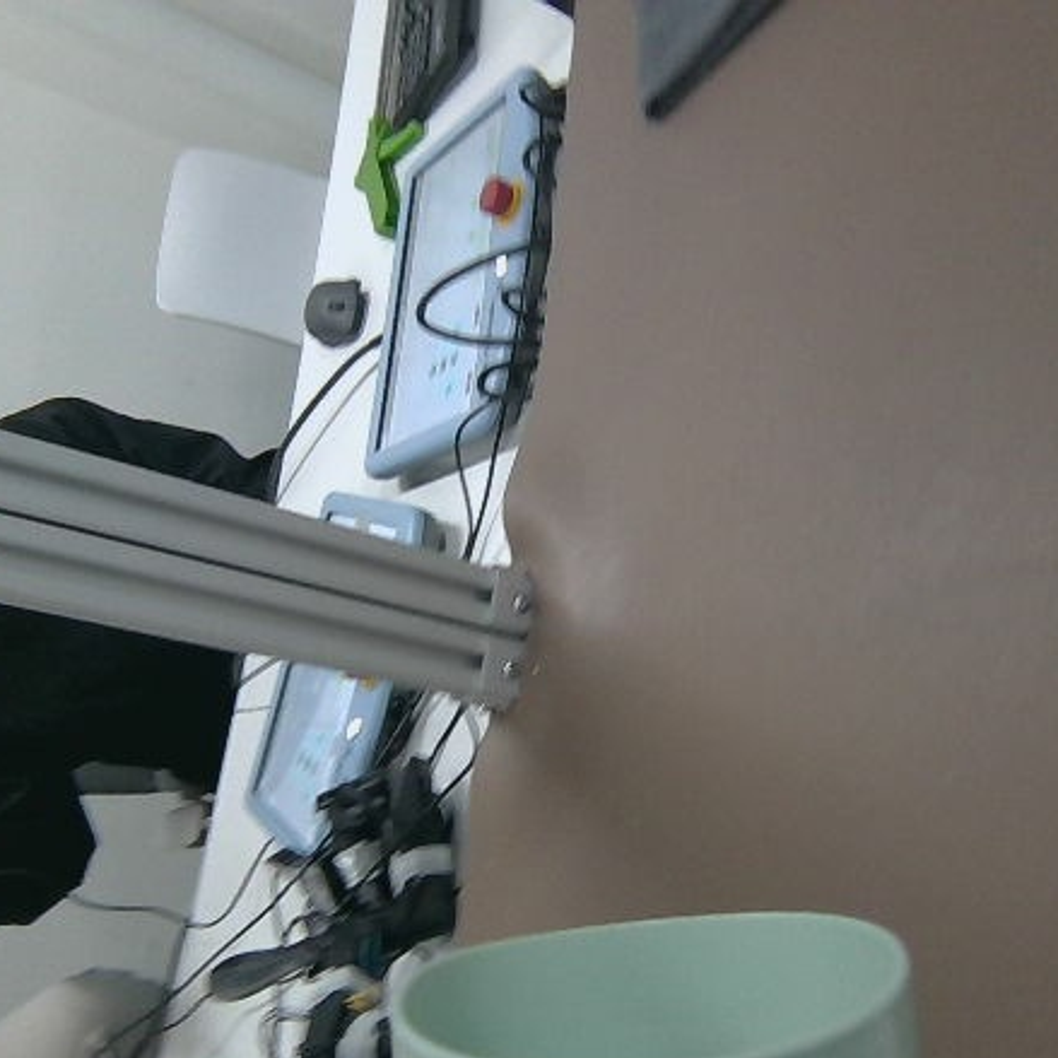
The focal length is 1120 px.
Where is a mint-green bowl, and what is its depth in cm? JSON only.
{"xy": [663, 1018], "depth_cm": 18.6}
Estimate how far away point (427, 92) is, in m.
1.08
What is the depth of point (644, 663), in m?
0.48
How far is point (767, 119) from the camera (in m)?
0.50
